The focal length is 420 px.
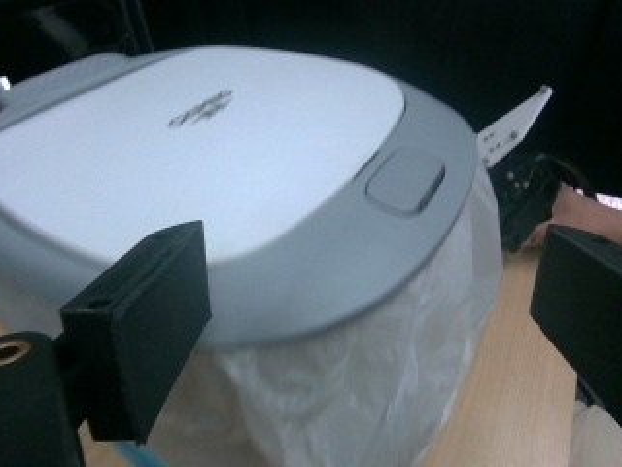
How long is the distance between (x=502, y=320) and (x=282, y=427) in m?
0.339

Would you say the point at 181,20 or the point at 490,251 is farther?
the point at 181,20

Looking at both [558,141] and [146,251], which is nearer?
[146,251]

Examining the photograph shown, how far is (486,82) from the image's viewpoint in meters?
1.178

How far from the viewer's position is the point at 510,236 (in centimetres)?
41.0

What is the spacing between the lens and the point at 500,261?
0.259 meters

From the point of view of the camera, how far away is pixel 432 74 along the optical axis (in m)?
1.243

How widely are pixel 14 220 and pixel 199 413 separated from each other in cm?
9.4

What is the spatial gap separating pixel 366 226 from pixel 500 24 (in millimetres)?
1197

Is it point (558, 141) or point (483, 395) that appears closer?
point (483, 395)

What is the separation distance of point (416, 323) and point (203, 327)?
7.9 cm

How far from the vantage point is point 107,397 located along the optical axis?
0.218 ft

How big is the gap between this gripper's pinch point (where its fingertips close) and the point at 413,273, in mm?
24

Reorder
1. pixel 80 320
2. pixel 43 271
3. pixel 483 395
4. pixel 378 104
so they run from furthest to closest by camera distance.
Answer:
pixel 483 395 → pixel 378 104 → pixel 43 271 → pixel 80 320

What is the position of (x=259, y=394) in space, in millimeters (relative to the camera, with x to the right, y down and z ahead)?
(-14, 45, 118)

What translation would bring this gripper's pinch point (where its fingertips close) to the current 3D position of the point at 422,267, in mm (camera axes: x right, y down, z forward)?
(19, 8, 18)

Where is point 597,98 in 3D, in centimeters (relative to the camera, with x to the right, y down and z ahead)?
(75.3, -35.5, 106.2)

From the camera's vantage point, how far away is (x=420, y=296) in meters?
0.144

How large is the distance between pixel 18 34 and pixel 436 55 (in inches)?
39.56

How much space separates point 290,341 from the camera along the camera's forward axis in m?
0.114

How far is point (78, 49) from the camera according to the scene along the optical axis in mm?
946

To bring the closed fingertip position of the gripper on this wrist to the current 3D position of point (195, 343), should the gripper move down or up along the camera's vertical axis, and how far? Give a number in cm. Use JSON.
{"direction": "down", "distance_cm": 2.3}

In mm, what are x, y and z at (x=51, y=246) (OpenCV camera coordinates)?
(-81, 4, 136)

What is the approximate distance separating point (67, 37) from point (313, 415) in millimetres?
1049

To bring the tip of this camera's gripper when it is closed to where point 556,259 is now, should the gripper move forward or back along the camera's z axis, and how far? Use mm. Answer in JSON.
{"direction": "back", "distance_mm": 21}

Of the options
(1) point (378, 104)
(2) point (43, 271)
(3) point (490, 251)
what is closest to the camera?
(2) point (43, 271)

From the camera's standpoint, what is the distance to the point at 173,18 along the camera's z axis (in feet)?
5.098
